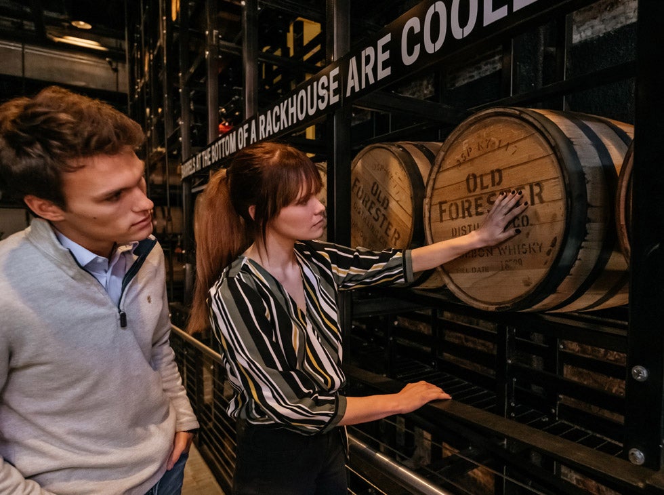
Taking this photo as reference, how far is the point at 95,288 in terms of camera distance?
3.55 feet

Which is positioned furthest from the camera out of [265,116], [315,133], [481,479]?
[315,133]

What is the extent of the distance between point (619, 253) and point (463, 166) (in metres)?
0.48

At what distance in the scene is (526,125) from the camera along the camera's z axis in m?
1.08

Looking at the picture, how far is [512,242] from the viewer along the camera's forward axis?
1.16 metres

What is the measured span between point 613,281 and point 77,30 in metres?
9.40

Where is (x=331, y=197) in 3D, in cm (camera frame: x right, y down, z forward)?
(0, -21, 174)

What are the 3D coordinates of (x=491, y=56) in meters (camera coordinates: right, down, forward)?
(1.01, -1.20, 2.60)

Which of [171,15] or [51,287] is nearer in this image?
[51,287]

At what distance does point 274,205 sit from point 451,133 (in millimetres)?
619

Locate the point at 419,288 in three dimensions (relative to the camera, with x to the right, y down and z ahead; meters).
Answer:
(0.36, 0.17, 1.70)

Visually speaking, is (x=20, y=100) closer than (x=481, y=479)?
Yes

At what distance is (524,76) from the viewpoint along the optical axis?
7.18 feet

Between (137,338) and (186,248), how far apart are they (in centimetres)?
321

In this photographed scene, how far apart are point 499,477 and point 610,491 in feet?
1.72

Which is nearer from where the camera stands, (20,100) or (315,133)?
(20,100)

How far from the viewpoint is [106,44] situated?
820cm

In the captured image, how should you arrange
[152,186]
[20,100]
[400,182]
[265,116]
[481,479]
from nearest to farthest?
[20,100] → [400,182] → [265,116] → [481,479] → [152,186]

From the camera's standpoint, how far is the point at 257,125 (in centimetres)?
229

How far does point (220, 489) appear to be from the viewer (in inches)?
127

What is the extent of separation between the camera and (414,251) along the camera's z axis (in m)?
1.46

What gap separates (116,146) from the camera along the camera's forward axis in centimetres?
103

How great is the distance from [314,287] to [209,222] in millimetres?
458
